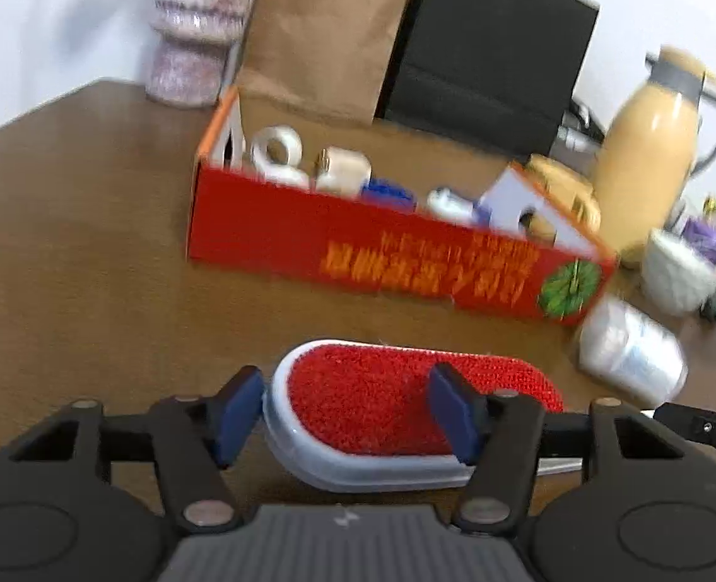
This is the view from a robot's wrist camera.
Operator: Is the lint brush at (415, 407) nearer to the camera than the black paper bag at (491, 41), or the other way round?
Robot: That's the lint brush.
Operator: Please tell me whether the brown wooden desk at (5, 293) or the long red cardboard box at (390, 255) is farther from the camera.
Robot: That's the long red cardboard box.
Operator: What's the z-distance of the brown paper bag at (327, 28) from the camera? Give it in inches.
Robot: Close to 22.5 in.
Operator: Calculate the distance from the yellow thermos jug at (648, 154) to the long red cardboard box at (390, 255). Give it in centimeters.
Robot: The distance is about 45.8 cm.
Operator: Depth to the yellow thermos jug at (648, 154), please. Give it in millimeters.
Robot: Around 528 mm.
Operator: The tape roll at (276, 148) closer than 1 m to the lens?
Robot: yes
